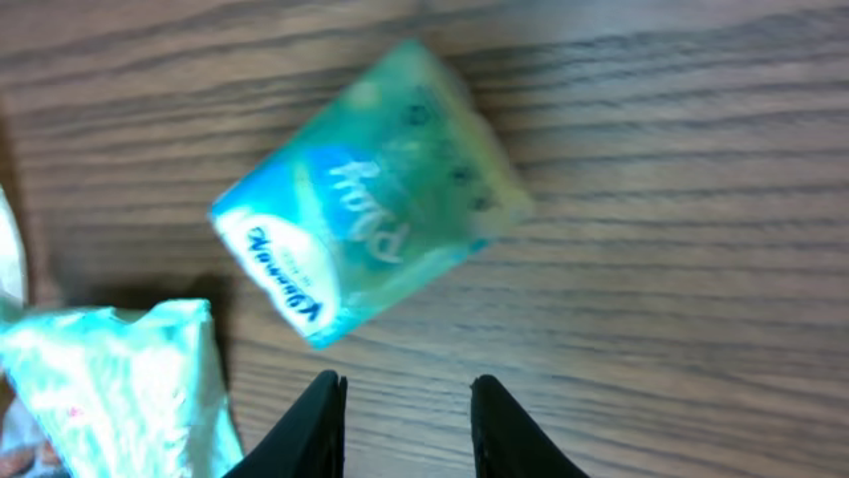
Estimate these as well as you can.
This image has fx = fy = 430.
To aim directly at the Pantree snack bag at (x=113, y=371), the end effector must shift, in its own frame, down.
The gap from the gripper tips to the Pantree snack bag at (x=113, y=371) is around 10.7cm.
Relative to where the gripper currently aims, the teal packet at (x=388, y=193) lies 0.8cm left and 3.8cm up.
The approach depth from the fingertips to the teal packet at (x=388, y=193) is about 2.5cm.
